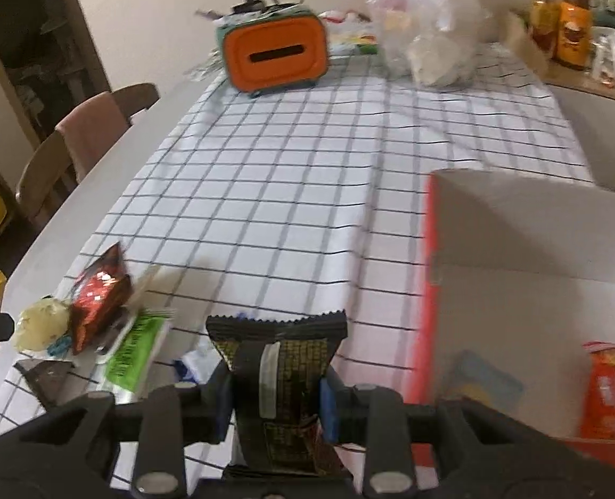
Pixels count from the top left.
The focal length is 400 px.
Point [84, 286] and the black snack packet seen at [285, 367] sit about 0.319 m from each other.
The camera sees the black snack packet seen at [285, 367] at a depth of 0.120 m.
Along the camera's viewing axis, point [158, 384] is 0.324 m out.
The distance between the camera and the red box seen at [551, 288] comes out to 0.346 m.
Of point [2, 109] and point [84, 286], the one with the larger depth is point [2, 109].
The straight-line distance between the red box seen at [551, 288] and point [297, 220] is 0.289 m.
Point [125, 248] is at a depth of 0.456 m.
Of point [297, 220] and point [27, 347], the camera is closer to point [27, 347].
